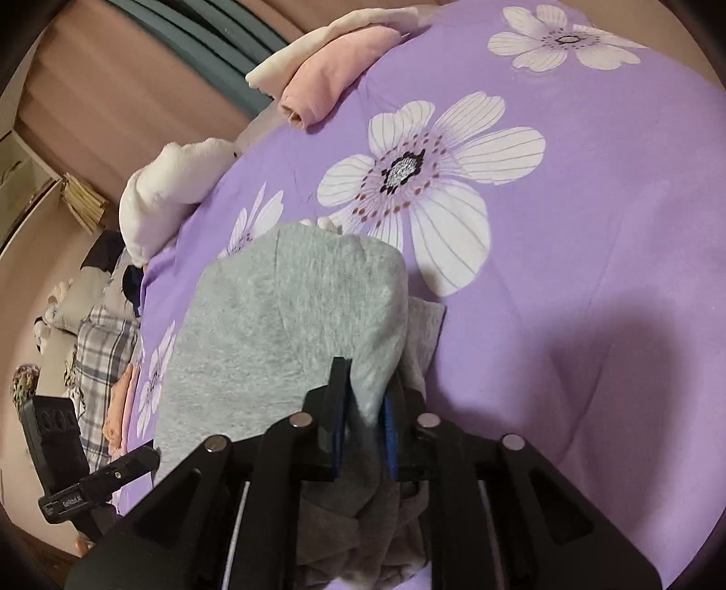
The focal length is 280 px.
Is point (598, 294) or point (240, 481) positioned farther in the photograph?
point (598, 294)

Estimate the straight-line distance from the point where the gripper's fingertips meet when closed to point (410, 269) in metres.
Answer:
0.066

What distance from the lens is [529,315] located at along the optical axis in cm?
10.4

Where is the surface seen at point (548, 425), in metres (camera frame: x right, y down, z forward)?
(0.068, 0.047, 0.079)

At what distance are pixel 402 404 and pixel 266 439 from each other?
45mm

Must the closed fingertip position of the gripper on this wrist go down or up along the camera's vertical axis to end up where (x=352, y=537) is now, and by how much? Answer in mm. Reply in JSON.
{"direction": "down", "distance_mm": 54}

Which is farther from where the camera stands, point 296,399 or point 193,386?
point 193,386

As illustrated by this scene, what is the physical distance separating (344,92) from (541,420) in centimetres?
42.9

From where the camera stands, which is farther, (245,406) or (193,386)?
(193,386)

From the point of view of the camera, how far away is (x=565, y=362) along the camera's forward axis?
0.280 ft

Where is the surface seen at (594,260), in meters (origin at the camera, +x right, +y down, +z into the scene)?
(0.102, -0.017, 0.092)

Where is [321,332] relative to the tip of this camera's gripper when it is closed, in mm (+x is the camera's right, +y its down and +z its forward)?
(-22, -19, 7)

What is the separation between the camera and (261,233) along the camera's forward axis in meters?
0.351

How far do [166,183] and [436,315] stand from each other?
1.833 feet

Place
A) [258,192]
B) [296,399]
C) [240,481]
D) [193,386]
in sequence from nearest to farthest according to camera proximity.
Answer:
[240,481] < [296,399] < [193,386] < [258,192]

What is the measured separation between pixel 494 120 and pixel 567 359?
19.0 centimetres

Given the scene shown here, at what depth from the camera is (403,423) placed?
0.257ft

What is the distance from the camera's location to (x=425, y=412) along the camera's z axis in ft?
0.276

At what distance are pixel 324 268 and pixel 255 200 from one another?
0.350 metres

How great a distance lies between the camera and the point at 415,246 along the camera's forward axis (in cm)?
16.5

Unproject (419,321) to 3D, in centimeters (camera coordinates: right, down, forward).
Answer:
(2.5, 1.1, 12.6)

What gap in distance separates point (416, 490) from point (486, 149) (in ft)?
0.683

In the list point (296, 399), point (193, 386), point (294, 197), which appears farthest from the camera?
point (294, 197)

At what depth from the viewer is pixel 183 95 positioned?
0.814 meters

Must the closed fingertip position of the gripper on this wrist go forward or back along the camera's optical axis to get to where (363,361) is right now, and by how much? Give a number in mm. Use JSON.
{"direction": "back", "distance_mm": 27}

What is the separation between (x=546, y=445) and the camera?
0.076m

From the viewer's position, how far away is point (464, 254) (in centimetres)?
13.9
